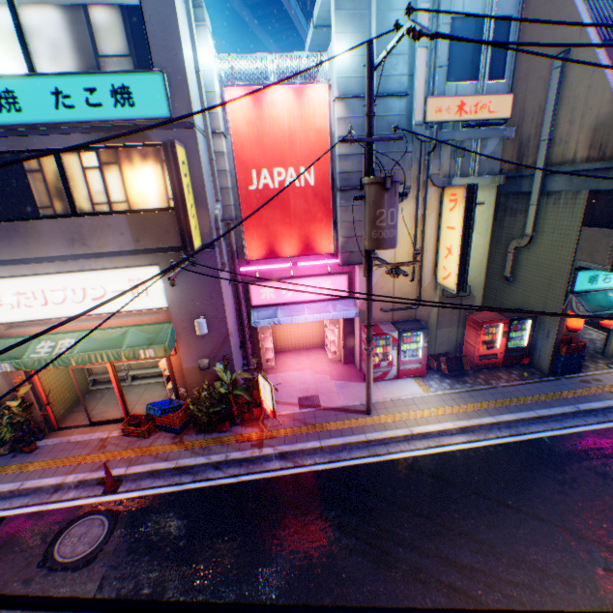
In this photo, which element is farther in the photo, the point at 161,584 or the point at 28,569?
the point at 28,569

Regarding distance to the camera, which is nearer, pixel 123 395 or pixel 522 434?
pixel 522 434

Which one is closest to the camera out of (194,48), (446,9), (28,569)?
(28,569)

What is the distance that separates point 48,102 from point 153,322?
5845 mm

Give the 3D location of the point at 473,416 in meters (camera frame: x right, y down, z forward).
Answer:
(5.29, 3.49, 9.79)

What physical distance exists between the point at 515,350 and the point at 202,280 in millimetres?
12030

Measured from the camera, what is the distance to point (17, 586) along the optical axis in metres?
6.32

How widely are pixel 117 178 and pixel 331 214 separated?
247 inches

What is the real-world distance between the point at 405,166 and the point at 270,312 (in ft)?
22.6

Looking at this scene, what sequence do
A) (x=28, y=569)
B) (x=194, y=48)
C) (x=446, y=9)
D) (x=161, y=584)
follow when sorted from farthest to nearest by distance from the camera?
(x=446, y=9), (x=194, y=48), (x=28, y=569), (x=161, y=584)

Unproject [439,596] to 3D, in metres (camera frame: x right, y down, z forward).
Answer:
(2.46, 5.37, 5.70)

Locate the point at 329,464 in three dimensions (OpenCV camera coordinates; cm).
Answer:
(64, 444, 866)

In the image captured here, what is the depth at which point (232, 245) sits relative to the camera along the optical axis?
10.2 m

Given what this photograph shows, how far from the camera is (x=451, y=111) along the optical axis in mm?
9665

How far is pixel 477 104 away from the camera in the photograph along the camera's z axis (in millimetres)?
9687

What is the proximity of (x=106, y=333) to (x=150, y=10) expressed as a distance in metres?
8.08

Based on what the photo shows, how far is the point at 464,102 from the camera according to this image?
9618 mm

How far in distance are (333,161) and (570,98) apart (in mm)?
7736

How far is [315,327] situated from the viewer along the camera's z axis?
1460 centimetres

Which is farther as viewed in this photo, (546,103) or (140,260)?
(546,103)

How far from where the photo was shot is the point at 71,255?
27.5 feet

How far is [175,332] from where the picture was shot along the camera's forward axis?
9376 millimetres

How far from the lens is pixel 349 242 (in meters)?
10.5
